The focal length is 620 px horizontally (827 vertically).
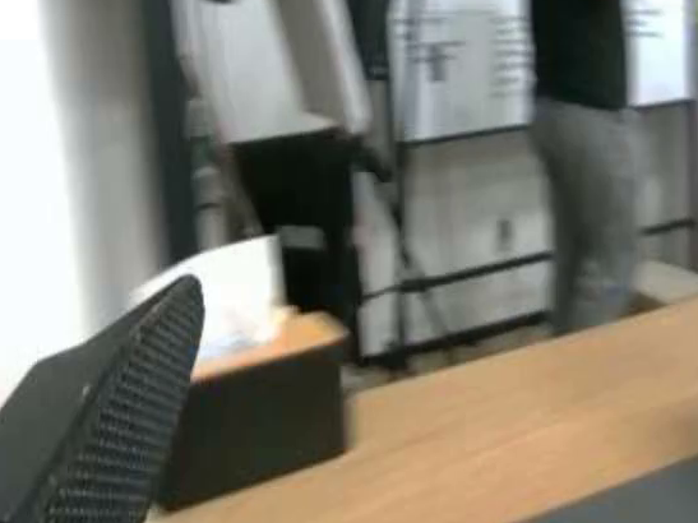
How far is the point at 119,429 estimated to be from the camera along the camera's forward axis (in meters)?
0.093

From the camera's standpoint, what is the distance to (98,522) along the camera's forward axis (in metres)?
0.087

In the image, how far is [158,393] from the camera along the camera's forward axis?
0.345 ft

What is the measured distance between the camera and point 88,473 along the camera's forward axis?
85 mm

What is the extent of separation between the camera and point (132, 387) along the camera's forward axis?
0.097m

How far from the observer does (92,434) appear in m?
0.086
